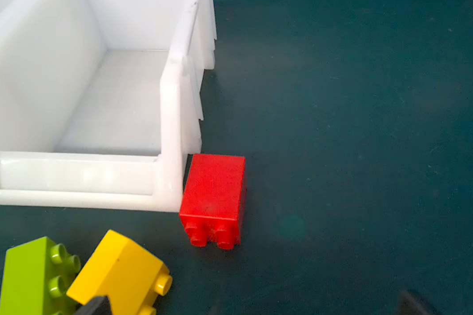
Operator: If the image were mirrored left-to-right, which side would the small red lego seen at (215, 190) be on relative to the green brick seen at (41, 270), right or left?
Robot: left
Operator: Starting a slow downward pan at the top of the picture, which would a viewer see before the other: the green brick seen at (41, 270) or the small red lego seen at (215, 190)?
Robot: the small red lego
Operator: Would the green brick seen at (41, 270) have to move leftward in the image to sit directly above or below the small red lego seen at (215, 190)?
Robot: no
